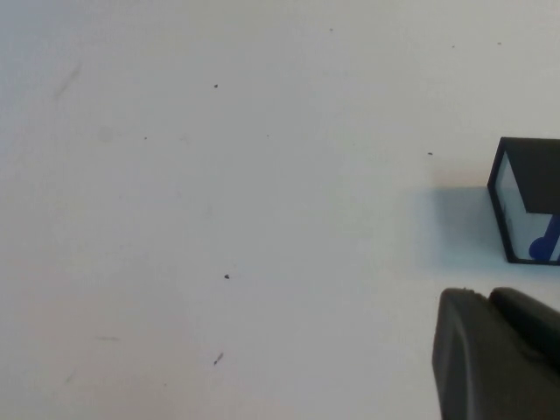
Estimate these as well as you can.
Depth to the spot at pixel (547, 248), please.
(A) 0.218 metres
(B) 0.306 metres
(C) 0.430 metres
(D) 0.155 metres
Answer:
B
For this image, determine the depth of the spot at pixel (283, 276).
(A) 0.229 metres
(B) 0.329 metres
Answer:
B
Is it the spot at pixel (255, 95) or the spot at pixel (169, 374) that's farther from the camera?
(A) the spot at pixel (255, 95)
(B) the spot at pixel (169, 374)
Answer:
A
Quick one: depth of the spot at pixel (497, 228)?
(A) 0.214 metres
(B) 0.346 metres
(C) 0.133 metres
Answer:
B
